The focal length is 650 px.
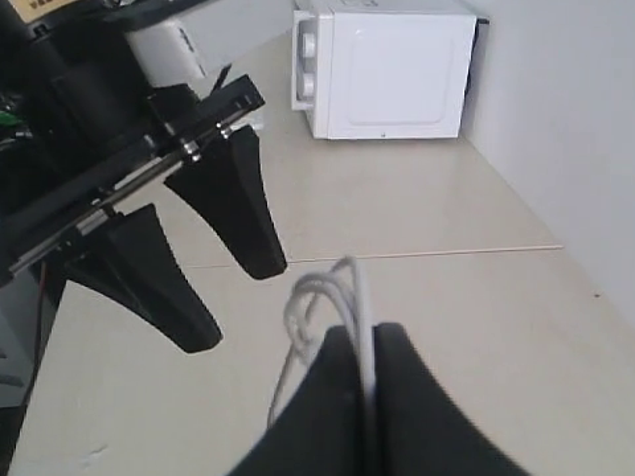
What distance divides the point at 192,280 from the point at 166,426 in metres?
0.246

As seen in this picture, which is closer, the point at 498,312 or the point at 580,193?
the point at 498,312

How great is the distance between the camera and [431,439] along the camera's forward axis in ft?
0.263

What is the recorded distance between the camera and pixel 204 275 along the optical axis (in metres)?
0.903

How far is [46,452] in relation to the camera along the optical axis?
25.78 inches

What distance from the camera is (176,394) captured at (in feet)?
2.369

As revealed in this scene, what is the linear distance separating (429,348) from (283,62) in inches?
44.84

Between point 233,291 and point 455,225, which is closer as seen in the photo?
point 233,291

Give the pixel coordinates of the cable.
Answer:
(332, 286)

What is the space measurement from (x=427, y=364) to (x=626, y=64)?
1.536 feet

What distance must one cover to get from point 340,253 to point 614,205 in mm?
386

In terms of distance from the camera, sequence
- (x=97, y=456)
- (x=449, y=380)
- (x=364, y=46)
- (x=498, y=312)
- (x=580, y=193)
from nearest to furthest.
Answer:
(x=97, y=456) < (x=449, y=380) < (x=498, y=312) < (x=580, y=193) < (x=364, y=46)

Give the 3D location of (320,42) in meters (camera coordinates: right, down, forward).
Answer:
(0.006, -0.361, 1.188)

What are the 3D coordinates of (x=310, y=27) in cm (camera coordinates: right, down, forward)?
(-1.4, -39.9, 121.3)

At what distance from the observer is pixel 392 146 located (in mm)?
1307

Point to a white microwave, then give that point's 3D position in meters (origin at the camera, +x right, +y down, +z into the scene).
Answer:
(384,58), at (0.127, -0.342, 1.218)

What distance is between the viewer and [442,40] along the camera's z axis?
1.217m

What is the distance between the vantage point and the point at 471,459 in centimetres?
7.5

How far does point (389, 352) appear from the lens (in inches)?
4.13
